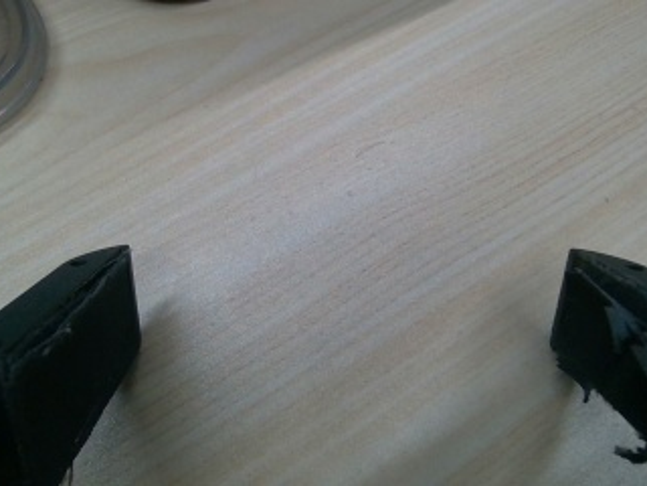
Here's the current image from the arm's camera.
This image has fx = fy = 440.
For point (595, 462) and point (11, 225), which is farther from the camera? Answer: Point (11, 225)
How far into the scene is point (427, 410), counting from the camera? Answer: Roughly 9.2 centimetres
Looking at this photo, what's the depth of point (599, 260)? Answer: Roughly 7.7 centimetres
In the actual world, point (599, 260) is how far from point (11, 225)? Answer: Roughly 13.1 centimetres
In three-dimensional space, how far apart are point (354, 84) and point (431, 458)? Answer: Roughly 10.1 centimetres
